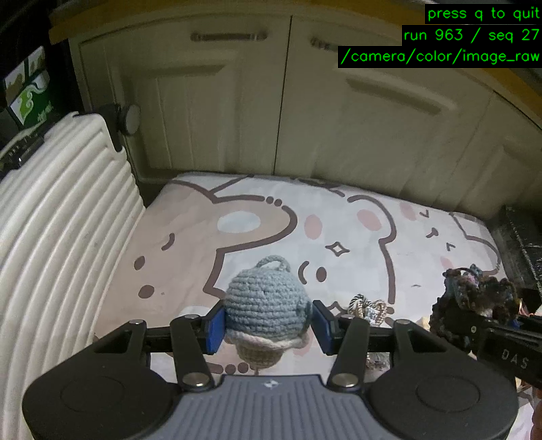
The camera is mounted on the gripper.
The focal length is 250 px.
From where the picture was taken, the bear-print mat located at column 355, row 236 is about 38 centimetres away.
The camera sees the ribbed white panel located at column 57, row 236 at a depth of 20 centimetres.
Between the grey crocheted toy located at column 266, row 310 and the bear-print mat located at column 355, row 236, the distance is 30 centimetres.
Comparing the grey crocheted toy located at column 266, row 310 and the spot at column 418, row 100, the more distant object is the spot at column 418, row 100.
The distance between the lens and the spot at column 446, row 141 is 34 centimetres.
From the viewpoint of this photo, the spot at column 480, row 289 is 15 centimetres away.
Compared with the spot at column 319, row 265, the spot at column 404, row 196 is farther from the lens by 11 centimetres.
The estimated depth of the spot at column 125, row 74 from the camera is 29 centimetres.
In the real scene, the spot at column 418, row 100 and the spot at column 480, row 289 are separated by 31 centimetres, point to point.
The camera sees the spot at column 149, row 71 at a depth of 29 centimetres.
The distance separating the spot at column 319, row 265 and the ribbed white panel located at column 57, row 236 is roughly 34 centimetres.
